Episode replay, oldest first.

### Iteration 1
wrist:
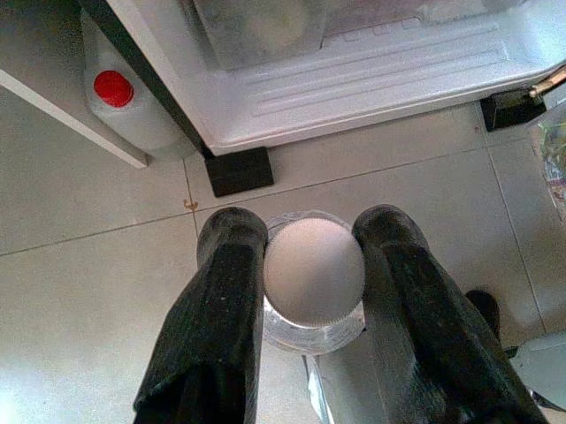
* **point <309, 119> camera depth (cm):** 60.0
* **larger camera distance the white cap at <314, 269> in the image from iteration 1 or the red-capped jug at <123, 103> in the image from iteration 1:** red-capped jug

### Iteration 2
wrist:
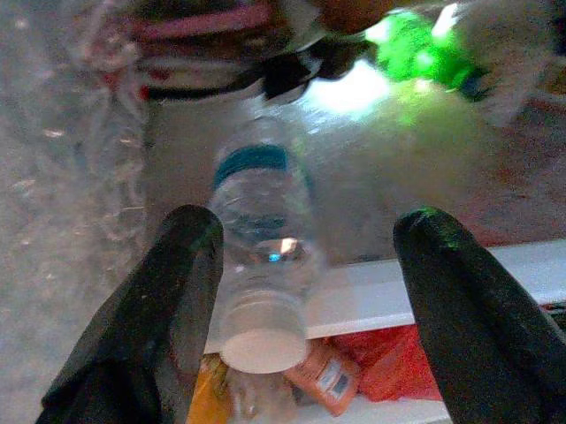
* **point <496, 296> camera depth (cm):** 6.3
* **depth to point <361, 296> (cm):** 21.1
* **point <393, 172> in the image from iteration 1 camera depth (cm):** 67.8
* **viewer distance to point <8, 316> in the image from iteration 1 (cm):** 67.1

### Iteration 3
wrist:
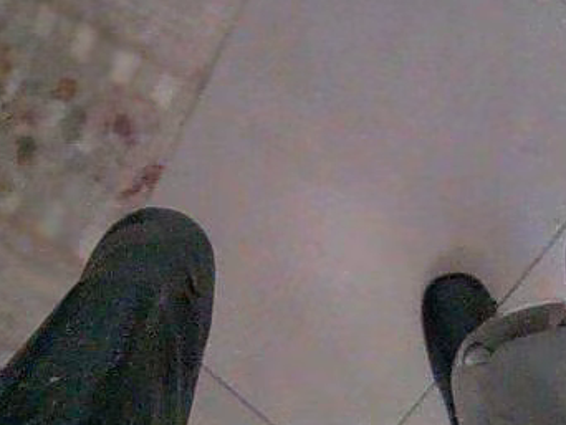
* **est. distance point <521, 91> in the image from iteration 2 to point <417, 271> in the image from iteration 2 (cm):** 38.3

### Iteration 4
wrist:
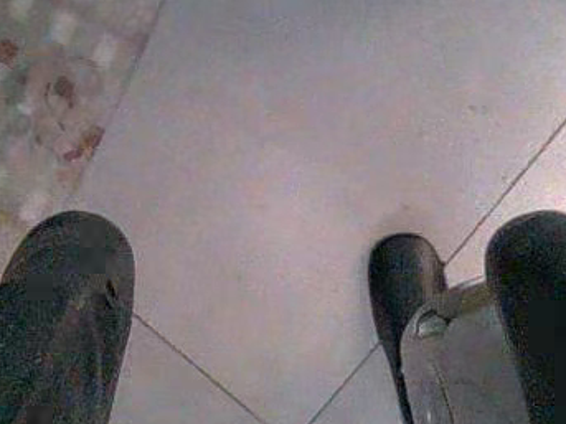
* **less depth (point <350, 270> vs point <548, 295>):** point <548, 295>
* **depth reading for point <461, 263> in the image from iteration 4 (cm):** 60.2
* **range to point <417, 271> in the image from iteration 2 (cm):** 8.9
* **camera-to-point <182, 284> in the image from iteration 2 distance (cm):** 6.6
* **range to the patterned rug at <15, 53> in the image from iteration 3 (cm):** 70.5
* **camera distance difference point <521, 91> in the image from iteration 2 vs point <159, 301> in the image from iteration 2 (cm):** 31.1
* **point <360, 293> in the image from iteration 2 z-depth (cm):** 21.4
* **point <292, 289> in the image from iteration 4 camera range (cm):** 62.8
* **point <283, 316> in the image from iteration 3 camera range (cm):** 64.1
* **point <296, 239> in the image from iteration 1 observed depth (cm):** 8.9
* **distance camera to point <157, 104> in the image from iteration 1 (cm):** 48.9
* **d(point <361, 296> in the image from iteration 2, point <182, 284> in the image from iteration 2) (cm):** 16.3
